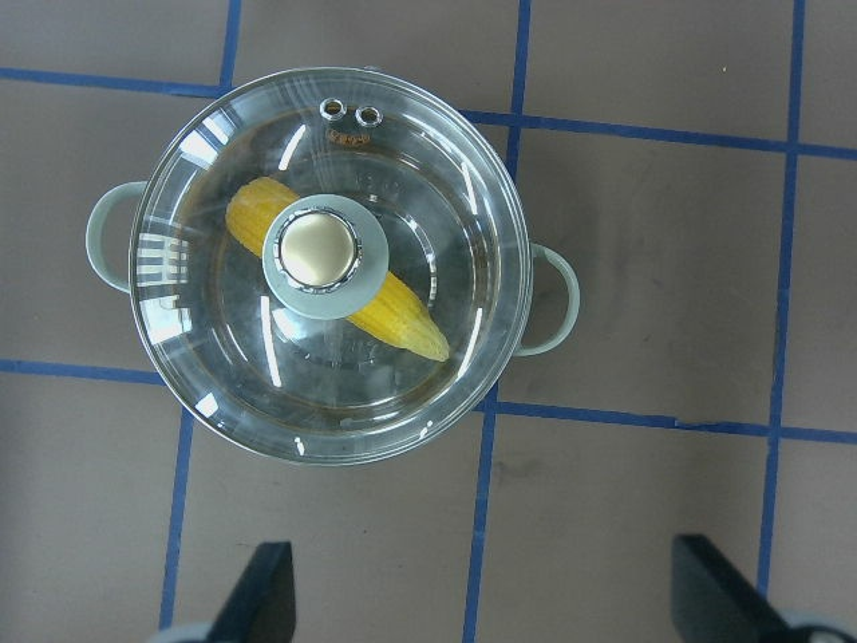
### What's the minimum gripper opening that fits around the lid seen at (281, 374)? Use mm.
244 millimetres.

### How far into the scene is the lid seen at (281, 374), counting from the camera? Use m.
0.445 metres.

